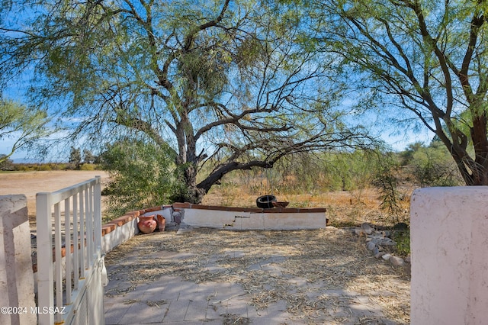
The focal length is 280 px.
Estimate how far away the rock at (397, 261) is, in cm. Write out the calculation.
Opposite edges: (389, 258), (404, 264)
True size: about 20.0 cm
Apparent size = sqrt((404 - 389)^2 + (264 - 258)^2) = 16 px
Depth = focal length * true size / apparent size = 280 * 20.0 / 16 = 350.0 cm
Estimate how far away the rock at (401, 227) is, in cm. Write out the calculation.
Opposite edges: (393, 226), (409, 226)
True size: about 30.4 cm
Apparent size = 409 - 393 = 16 px
Depth = focal length * true size / apparent size = 280 * 30.4 / 16 = 532.0 cm
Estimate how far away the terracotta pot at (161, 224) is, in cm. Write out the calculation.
Opposite edges: (160, 214), (162, 231)
True size: about 34.6 cm
Apparent size = sqrt((162 - 160)^2 + (231 - 214)^2) = 17 px
Depth = focal length * true size / apparent size = 280 * 34.6 / 17 = 569.9 cm
